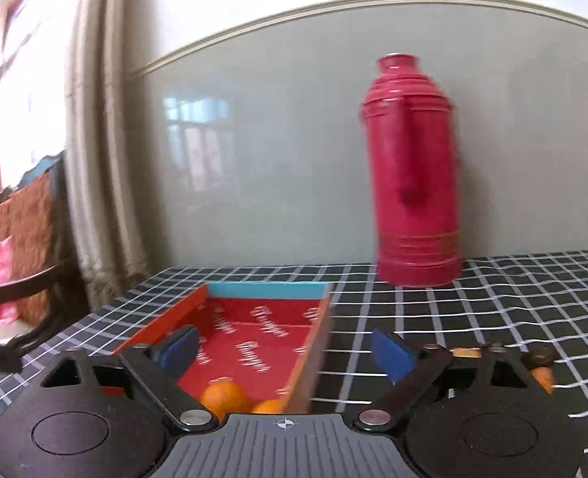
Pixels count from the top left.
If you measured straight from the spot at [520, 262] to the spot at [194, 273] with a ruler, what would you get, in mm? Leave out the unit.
651
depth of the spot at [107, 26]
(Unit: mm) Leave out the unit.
546
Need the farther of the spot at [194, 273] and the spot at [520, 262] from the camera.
spot at [194, 273]
